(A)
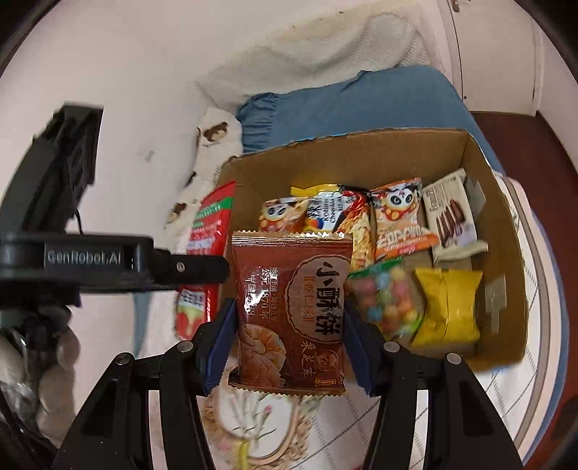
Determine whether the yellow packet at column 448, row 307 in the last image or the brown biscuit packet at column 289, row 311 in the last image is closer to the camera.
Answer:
The brown biscuit packet, I think.
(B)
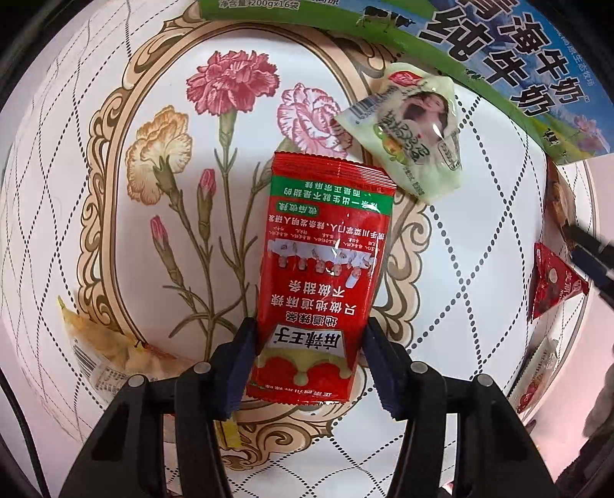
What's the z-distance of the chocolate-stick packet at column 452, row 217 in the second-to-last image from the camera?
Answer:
I'd say 8.0 inches.
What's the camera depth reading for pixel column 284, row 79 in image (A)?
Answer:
I'd say 43.3 inches.
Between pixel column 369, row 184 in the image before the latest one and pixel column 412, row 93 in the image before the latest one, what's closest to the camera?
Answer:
Pixel column 369, row 184 in the image before the latest one, it seems.
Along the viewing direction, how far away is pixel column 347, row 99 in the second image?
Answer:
Depth: 3.7 inches.
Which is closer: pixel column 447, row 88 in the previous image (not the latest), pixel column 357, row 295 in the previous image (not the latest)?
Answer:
Pixel column 357, row 295 in the previous image (not the latest) is the nearer one.
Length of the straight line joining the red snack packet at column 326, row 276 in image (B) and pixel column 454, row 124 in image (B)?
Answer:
Estimated: 3.7 inches.
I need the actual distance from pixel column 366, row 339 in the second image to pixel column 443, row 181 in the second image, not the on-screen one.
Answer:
I get 3.3 inches.
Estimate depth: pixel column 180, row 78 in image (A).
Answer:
Looks like 41.2 inches.
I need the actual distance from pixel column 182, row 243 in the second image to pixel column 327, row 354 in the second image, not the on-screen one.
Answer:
Close to 3.3 inches.
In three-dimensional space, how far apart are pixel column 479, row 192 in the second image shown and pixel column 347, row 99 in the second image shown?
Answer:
Straight line: 3.5 inches.
